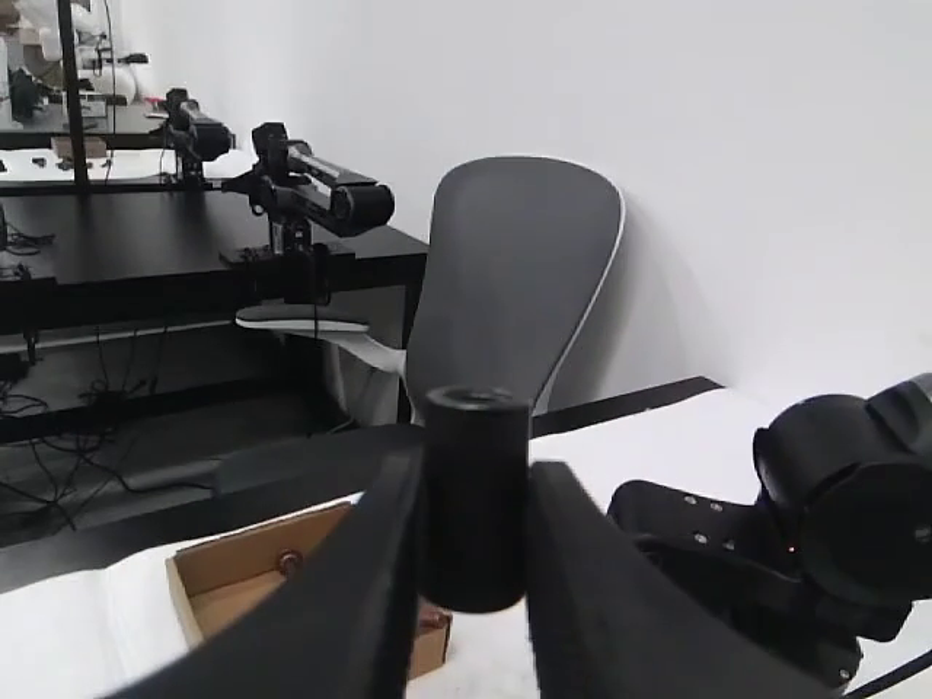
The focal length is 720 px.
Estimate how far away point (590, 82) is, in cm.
110.3
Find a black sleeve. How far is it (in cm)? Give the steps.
Pixel: (475, 437)
Edge pixels: (473, 612), (475, 388)
Size in the image = √((475 − 473)² + (612 − 388)²) = 224 px
Real size ≈ 3.4 cm
Distance from the camera = focal length × real size ÷ size in the image = 720 × 3.4 ÷ 224 = 10.9 cm
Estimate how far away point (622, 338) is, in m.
1.144
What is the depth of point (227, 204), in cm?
190.4
